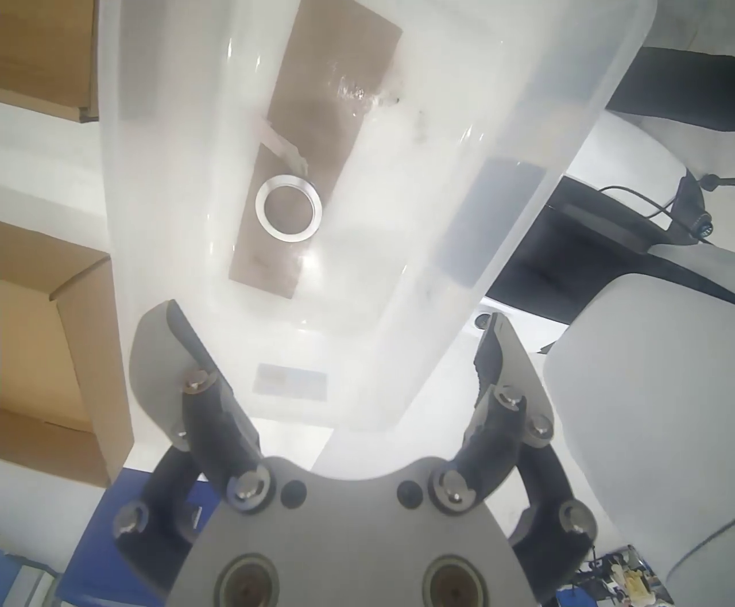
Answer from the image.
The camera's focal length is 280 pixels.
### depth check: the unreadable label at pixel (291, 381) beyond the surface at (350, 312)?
no

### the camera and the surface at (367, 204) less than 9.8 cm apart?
no

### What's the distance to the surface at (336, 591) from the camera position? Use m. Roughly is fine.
0.05 m

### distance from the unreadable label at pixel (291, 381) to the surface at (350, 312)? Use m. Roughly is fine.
0.09 m

